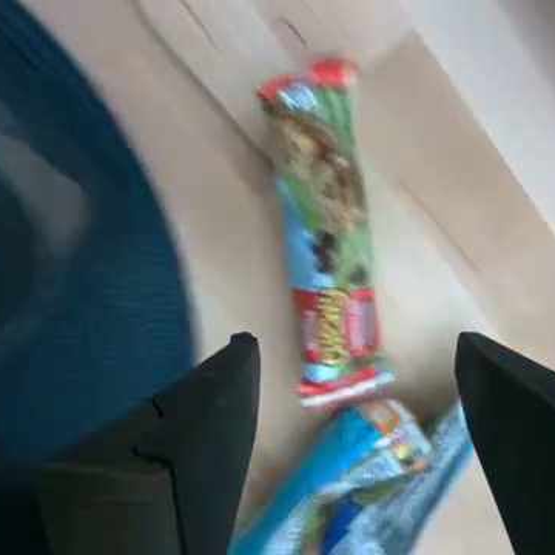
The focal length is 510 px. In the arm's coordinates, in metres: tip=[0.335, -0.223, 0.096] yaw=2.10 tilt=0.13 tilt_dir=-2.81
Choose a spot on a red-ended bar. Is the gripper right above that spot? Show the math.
Red-ended bar: at (329, 290)
Where the gripper would land: (344, 271)
Error right in the picture: about -0.006 m
Error up in the picture: about -0.008 m
Picture right, in the arm's axes = (cos(yaw), sin(yaw)) = (cos(2.10), sin(2.10)) = (-0.505, 0.863)
Picture up, in the arm's axes = (-sin(yaw), cos(yaw)) = (-0.863, -0.505)
Move = error right * picture right + error up * picture up = -0.006 * (-0.505, 0.863) + (-0.008) * (-0.863, -0.505) = (0.010, -0.001) m
New position = tip + move = (0.335, -0.223) + (0.010, -0.001) = (0.345, -0.224) m
Distance to move = sqrt(0.010^2 + (-0.001)^2) = 0.010 m
Lined up (within 0.02 m)? 0.010 < 0.02, so yes
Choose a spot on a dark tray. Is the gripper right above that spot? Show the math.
Dark tray: at (2, 245)
Where the gripper would land: (344, 271)
Error right in the picture: about -0.136 m
Error up in the picture: about 0.008 m
Picture right, in the arm's axes = (cos(yaw), sin(yaw)) = (cos(2.10), sin(2.10)) = (-0.505, 0.863)
Picture up, in the arm's axes = (-sin(yaw), cos(yaw)) = (-0.863, -0.505)
Move = error right * picture right + error up * picture up = -0.136 * (-0.505, 0.863) + 0.008 * (-0.863, -0.505) = (0.062, -0.121) m
New position = tip + move = (0.335, -0.223) + (0.062, -0.121) = (0.397, -0.344) m
Distance to move = sqrt(0.062^2 + (-0.121)^2) = 0.136 m
Lined up (within 0.02 m)? 0.136 >= 0.02, so no
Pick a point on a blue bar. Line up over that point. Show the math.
Blue bar: at (356, 472)
Where the gripper would land: (344, 271)
Error right in the picture: about 0.006 m
Error up in the picture: about -0.086 m
Picture right, in the arm's axes = (cos(yaw), sin(yaw)) = (cos(2.10), sin(2.10)) = (-0.505, 0.863)
Picture up, in the arm's axes = (-sin(yaw), cos(yaw)) = (-0.863, -0.505)
Move = error right * picture right + error up * picture up = 0.006 * (-0.505, 0.863) + (-0.086) * (-0.863, -0.505) = (0.071, 0.049) m
New position = tip + move = (0.335, -0.223) + (0.071, 0.049) = (0.406, -0.174) m
Distance to move = sqrt(0.071^2 + 0.049^2) = 0.086 m
Lined up before the move (within 0.02 m)? 0.086 >= 0.02, so no
